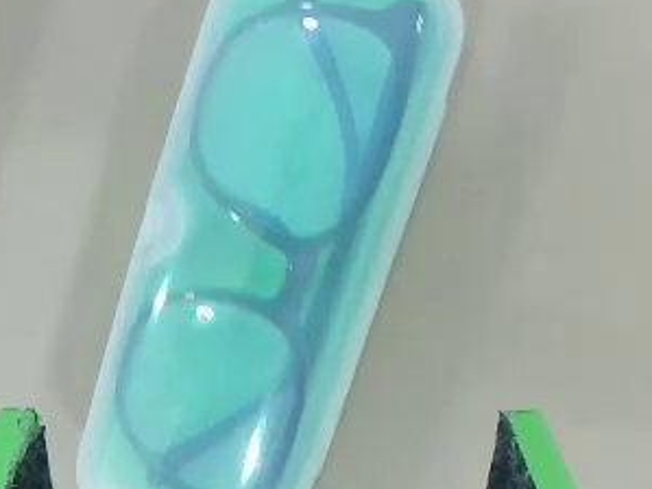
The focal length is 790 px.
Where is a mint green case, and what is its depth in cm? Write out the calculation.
Location: (317, 81)
Opposite edges: (147, 207), (382, 283)
Span in the image = √((382 − 147)² + (283 − 207)²) = 247 px
Real span ≈ 6.8 cm
Depth = focal length × real span ÷ span in the image = 790 × 6.8 ÷ 247 = 21.7 cm
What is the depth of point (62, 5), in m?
0.219
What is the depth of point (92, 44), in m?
0.217
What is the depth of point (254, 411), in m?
0.221
